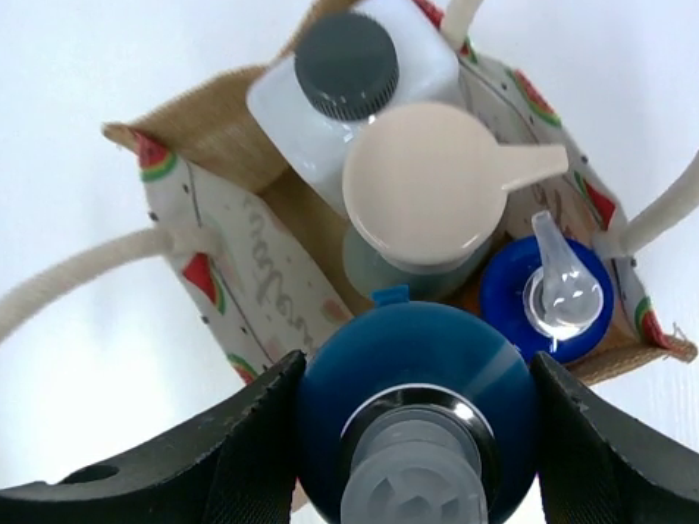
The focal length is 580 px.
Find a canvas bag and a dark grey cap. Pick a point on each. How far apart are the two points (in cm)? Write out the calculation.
Canvas bag: pixel (228, 241), depth: about 26.4 cm
Dark grey cap: pixel (348, 68), depth: about 19.4 cm
Gap across the image: about 8.5 cm
Depth gap = 26.4 - 19.4 = 7.0 cm
Distance = sqrt(gap across the image^2 + depth gap^2) = sqrt(8.5^2 + 7.0^2) = 11.0 cm
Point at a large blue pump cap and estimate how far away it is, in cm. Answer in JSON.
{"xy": [404, 358], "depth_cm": 11.9}
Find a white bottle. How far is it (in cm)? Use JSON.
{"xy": [295, 124], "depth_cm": 21.0}
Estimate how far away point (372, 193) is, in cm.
16.6
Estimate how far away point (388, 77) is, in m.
0.195
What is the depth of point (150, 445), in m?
0.087
